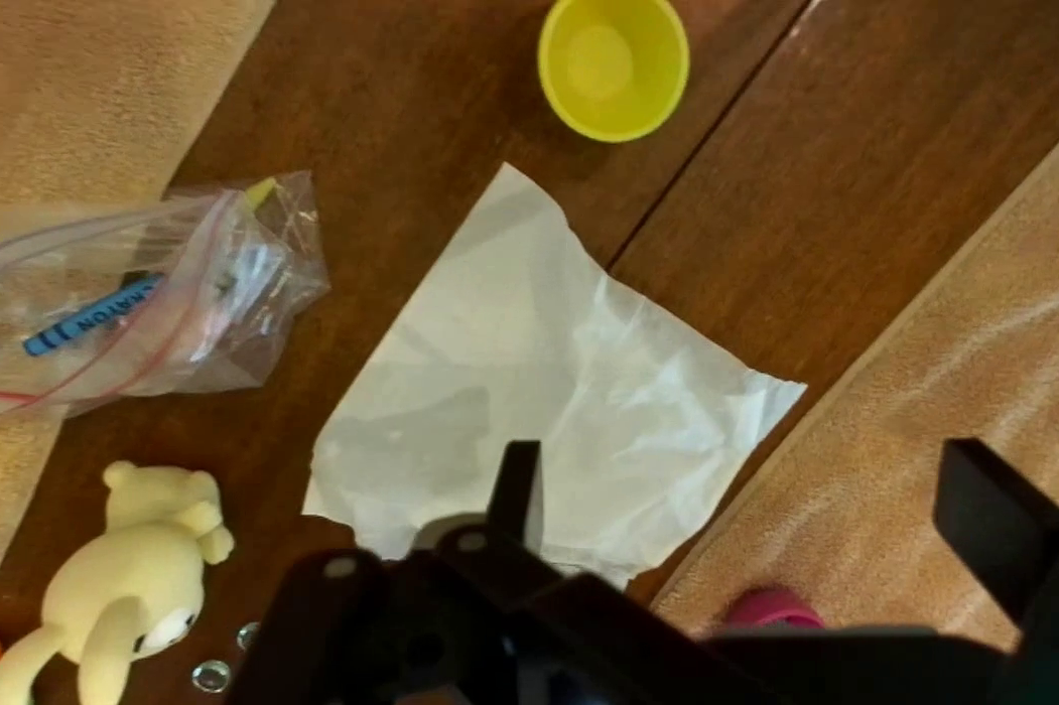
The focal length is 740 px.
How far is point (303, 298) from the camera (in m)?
0.33
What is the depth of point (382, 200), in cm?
33.0
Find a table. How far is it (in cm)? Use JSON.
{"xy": [840, 233], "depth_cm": 37.1}
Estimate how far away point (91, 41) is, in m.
0.28
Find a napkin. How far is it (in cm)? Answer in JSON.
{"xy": [549, 374], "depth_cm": 37.1}
